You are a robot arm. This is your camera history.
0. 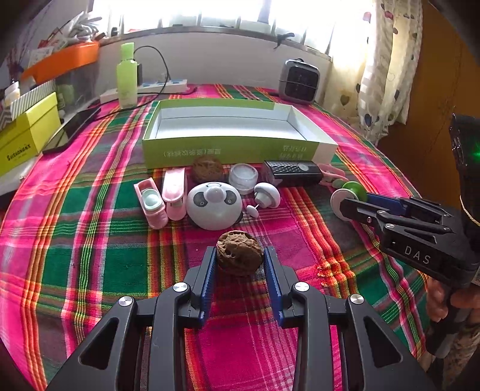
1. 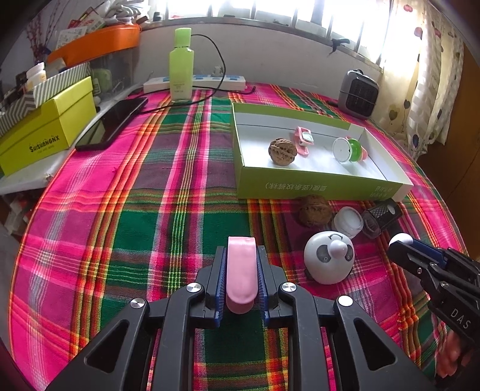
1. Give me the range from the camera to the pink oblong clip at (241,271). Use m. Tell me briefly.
It's 0.102 m away.
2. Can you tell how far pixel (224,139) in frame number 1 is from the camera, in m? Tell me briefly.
About 0.226 m from the camera.
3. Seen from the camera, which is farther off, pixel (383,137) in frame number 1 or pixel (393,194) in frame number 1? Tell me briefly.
Pixel (383,137) in frame number 1 is the farther one.
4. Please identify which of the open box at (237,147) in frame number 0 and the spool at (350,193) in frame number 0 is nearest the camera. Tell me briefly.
The spool sits closer.
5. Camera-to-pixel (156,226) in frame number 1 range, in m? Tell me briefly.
Looks like 0.139 m.
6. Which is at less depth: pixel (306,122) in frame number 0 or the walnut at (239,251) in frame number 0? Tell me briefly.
The walnut at (239,251) in frame number 0 is the nearer one.
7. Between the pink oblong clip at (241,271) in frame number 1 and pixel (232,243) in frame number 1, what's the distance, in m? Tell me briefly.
Approximately 0.021 m.
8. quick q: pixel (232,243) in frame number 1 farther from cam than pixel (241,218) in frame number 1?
No.
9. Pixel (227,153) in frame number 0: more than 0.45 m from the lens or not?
No.
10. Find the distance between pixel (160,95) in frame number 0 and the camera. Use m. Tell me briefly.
I'd estimate 0.381 m.
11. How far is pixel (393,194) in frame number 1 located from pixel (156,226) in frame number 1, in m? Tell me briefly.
Around 0.268 m, point to point.
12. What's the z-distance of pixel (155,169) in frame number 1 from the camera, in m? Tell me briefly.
Around 0.180 m.
